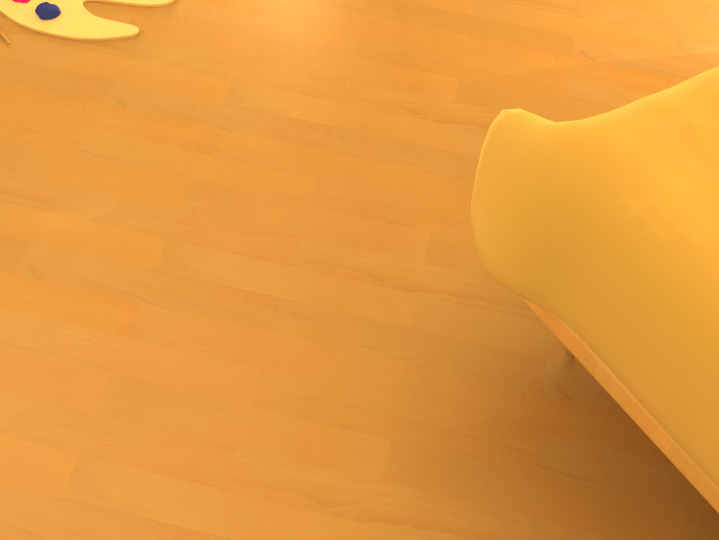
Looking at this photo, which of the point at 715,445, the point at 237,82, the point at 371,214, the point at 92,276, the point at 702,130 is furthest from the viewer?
the point at 237,82

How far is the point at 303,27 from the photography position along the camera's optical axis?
72.2 inches

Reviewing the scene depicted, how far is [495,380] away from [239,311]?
39cm

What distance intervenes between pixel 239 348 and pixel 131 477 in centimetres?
25

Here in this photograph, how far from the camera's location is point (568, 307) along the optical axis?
1098mm

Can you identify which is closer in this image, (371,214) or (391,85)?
(371,214)

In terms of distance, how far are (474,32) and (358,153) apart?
1.38 ft

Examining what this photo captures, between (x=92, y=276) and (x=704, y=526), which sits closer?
(x=704, y=526)

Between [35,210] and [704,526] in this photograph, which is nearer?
[704,526]

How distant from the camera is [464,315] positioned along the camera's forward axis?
144 cm

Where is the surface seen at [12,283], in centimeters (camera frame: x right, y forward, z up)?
(-52, 138, -2)

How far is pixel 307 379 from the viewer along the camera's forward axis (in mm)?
1338

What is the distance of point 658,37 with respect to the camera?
1.94 m

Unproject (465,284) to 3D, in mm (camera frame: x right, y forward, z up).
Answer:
(163, 1482, -24)

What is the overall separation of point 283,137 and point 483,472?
26.9 inches

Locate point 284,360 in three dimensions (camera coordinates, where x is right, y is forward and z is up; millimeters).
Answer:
(-107, 1351, -130)

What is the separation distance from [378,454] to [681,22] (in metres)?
1.19

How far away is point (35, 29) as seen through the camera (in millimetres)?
1732

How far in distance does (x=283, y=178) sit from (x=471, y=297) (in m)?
0.37

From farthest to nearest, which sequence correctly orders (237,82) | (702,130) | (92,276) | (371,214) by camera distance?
(237,82), (371,214), (92,276), (702,130)

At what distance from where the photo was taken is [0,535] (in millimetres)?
1137

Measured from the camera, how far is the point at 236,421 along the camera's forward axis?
1280 millimetres

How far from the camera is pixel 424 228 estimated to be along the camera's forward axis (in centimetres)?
155
